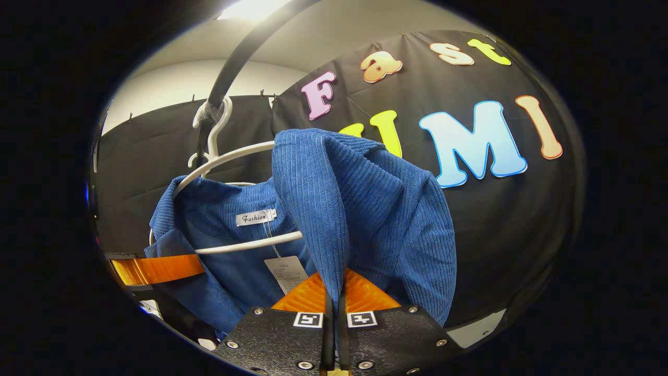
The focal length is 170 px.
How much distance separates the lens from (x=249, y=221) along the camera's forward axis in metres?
0.174

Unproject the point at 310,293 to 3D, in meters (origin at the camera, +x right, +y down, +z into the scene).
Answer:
(-0.017, 0.075, 0.090)

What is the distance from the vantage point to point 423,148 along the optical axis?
52.1 centimetres

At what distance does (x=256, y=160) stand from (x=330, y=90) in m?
0.605

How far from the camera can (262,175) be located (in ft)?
2.872

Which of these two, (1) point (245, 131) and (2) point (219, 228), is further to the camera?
(1) point (245, 131)

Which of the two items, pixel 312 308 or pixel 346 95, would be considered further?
pixel 346 95

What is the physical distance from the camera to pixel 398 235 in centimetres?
13.3

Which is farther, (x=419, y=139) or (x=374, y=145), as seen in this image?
(x=419, y=139)

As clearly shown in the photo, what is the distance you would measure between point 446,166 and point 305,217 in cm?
54.7

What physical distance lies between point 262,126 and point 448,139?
1.014m

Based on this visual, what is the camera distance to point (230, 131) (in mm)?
783

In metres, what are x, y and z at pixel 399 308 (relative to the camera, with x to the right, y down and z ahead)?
(0.033, 0.069, 0.062)

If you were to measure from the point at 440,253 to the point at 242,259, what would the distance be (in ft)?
0.700

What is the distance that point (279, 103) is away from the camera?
94.0cm

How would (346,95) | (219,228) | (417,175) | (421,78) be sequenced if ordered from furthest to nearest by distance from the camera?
(346,95) → (421,78) → (219,228) → (417,175)

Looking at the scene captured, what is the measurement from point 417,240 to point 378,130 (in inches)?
24.47

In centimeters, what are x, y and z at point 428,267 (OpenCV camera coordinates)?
(8.1, 7.4, 11.6)

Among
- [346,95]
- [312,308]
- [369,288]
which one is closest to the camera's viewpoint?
[312,308]

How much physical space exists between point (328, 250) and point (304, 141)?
83 mm

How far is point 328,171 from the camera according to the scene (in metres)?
0.104

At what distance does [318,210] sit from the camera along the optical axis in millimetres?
100

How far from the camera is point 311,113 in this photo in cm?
82.7
